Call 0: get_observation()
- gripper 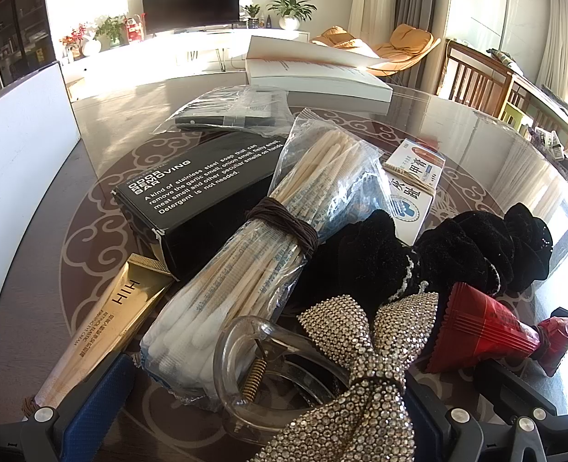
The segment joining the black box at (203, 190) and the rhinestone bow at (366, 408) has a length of 0.112 meters.
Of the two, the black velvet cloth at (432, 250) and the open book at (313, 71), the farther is the open book.
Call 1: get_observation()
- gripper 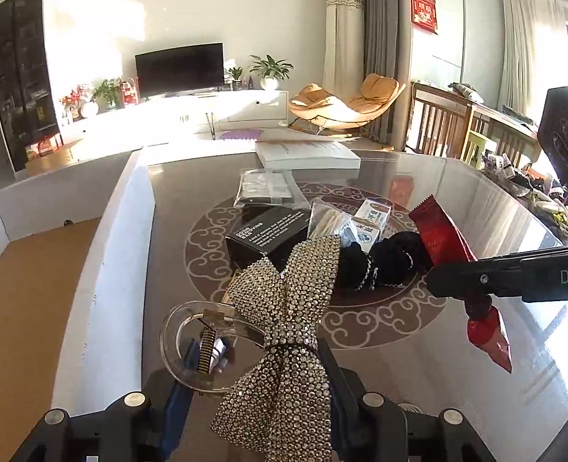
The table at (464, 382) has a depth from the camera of 0.194 meters.
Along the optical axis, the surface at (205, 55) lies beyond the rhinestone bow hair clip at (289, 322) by 2.296 meters.
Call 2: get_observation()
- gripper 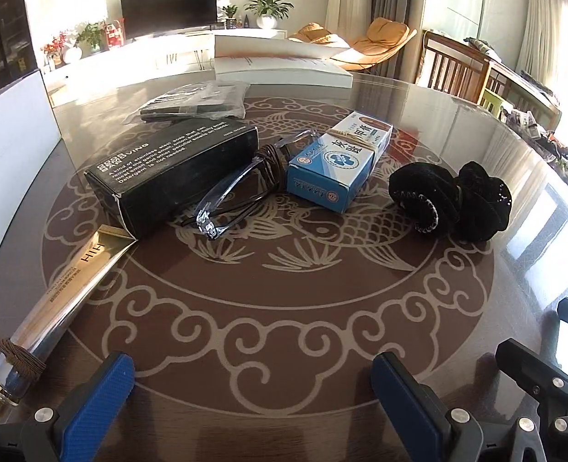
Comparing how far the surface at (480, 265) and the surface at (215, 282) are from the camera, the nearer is the surface at (215, 282).
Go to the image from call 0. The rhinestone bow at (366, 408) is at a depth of 0.061 meters.
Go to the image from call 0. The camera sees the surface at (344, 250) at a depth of 0.104 meters.
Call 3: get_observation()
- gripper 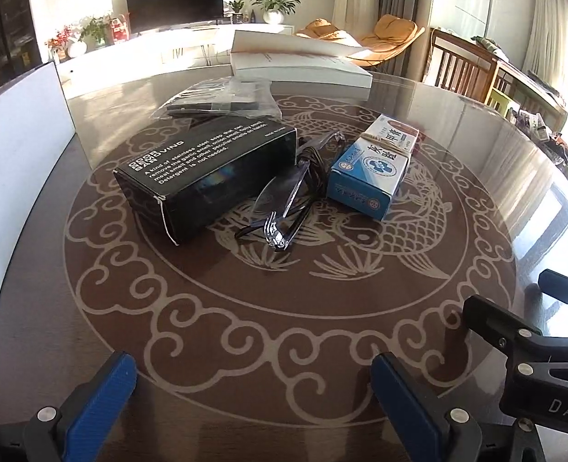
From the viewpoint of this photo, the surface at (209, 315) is 0.121 meters away.
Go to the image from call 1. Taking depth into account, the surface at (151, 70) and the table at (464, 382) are 3.127 meters apart.
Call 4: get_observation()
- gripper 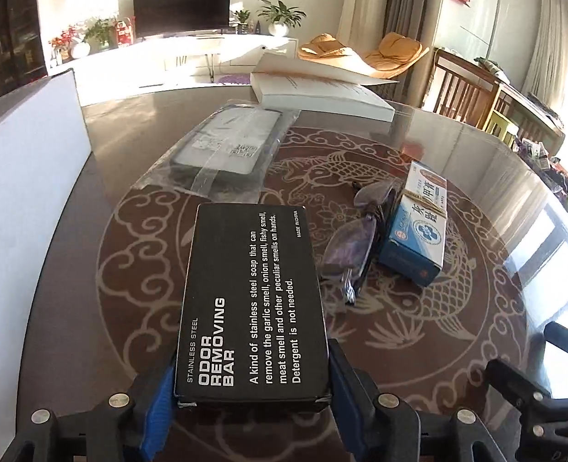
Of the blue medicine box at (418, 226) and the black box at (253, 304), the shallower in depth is the black box.
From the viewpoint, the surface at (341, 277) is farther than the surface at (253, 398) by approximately 0.072 meters.
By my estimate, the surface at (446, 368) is 0.137 meters from the camera.
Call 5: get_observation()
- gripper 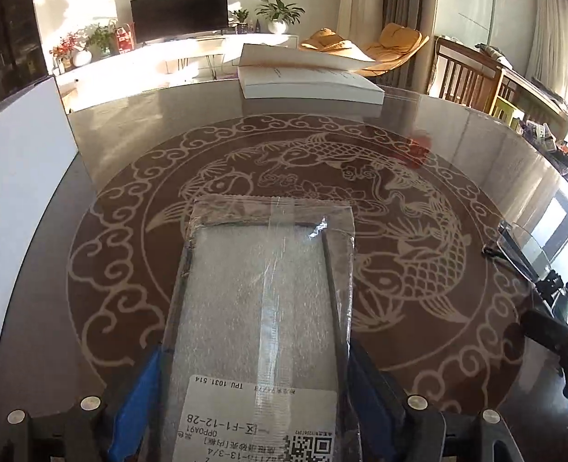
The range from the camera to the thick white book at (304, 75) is 0.373 meters.
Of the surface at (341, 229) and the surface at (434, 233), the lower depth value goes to the surface at (341, 229).
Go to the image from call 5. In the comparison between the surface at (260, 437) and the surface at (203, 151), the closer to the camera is the surface at (260, 437).
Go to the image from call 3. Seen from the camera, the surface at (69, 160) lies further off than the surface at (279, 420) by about 0.124 meters.
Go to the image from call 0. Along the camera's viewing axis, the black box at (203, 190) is 0.129 meters out.
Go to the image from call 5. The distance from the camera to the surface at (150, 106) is 0.356 meters.
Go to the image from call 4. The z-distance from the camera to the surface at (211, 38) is 2.024 meters.
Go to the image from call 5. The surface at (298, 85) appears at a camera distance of 0.356 meters.
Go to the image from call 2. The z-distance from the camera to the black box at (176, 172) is 0.144 meters.
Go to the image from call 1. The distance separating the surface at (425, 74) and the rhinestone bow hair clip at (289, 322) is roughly 2.974 meters.
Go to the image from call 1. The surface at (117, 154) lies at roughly 0.373 meters from the camera.
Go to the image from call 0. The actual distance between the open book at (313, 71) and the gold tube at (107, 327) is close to 0.394 meters.
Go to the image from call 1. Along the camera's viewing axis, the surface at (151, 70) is 2.297 meters out.
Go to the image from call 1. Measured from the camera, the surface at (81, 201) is 0.383 meters away.
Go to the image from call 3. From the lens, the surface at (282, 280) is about 0.137 meters away.
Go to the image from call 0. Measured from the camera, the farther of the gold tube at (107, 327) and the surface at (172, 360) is the gold tube at (107, 327).
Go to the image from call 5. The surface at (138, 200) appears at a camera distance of 0.192 meters.
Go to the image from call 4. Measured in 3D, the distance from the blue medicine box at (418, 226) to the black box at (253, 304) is 0.136 meters.
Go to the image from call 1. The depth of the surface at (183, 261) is 0.311 meters.
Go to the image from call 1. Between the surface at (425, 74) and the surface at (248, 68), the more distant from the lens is the surface at (248, 68).
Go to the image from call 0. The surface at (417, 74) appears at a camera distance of 2.018 meters.
